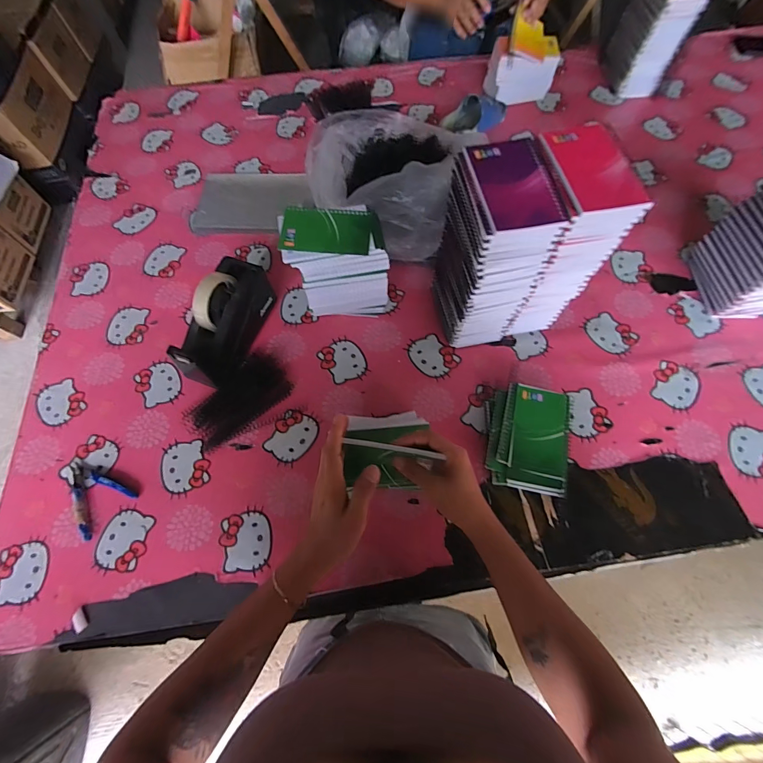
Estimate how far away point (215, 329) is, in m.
0.57
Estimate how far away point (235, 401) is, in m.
0.60
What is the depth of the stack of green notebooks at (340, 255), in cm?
61.0
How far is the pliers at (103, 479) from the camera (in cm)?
55.7
